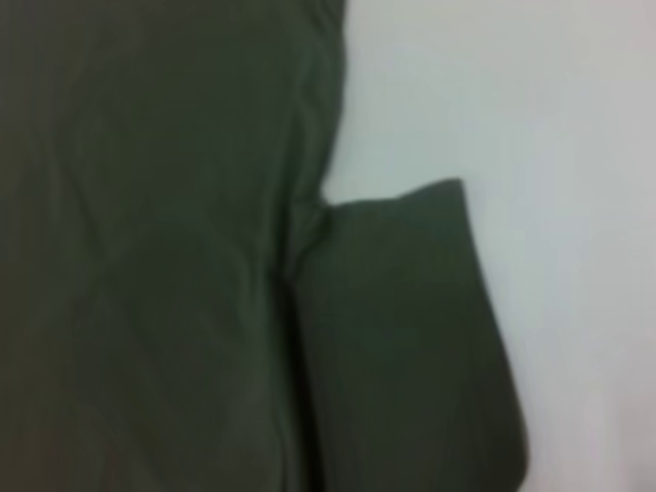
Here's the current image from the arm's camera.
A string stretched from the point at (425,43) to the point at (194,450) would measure 10.1 inches.
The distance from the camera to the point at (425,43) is 13.7 inches.
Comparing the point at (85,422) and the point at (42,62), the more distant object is the point at (42,62).
